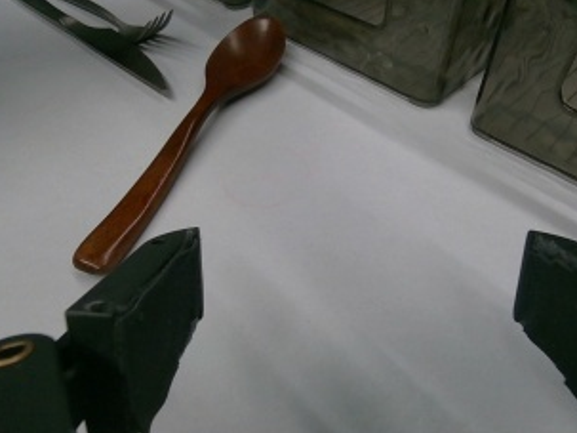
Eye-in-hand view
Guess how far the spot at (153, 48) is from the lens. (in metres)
0.273 m.
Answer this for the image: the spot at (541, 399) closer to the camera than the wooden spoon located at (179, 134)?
Yes.
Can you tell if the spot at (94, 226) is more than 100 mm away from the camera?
Yes.
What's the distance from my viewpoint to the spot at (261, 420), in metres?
0.119 m.
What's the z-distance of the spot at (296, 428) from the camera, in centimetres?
11.7 cm.
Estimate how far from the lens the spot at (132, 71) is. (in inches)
9.9 in.
